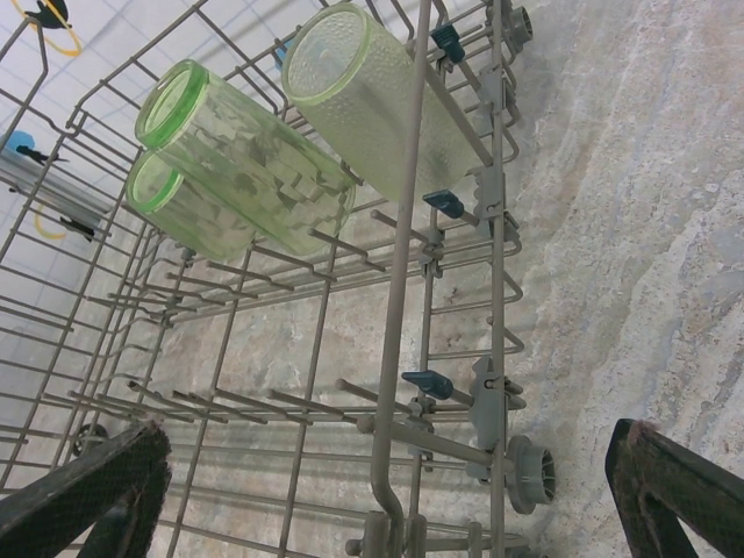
Query: Stitching this image onto the right end of a panorama, would the small grey roller wheel at pixel [530, 483] sit nearer the stitch line than the far edge?
Result: No
Query: Swinging the camera right or left: which one points it more away from the rack at pixel [166, 319]?
Result: Right
Query: To back off from the small grey roller wheel at pixel [530, 483], should the gripper head right or left in the camera's view?
Result: Left
